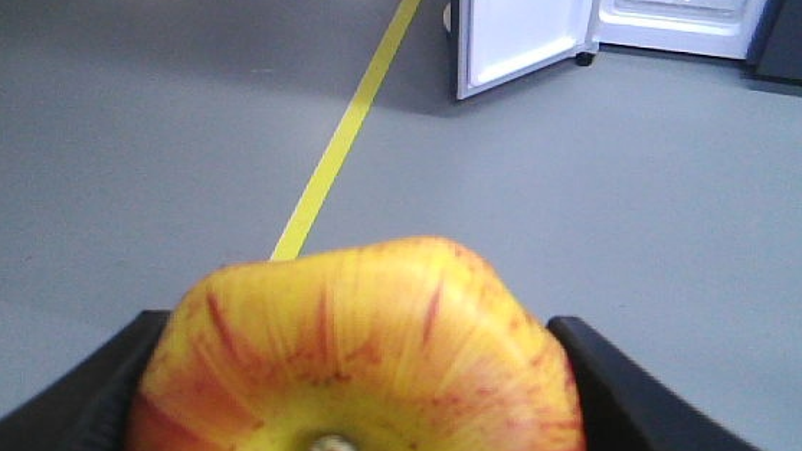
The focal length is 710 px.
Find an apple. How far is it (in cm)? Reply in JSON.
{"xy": [363, 401], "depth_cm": 9.1}
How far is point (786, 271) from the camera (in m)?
1.371
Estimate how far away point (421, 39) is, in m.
1.972
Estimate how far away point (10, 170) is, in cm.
177.3
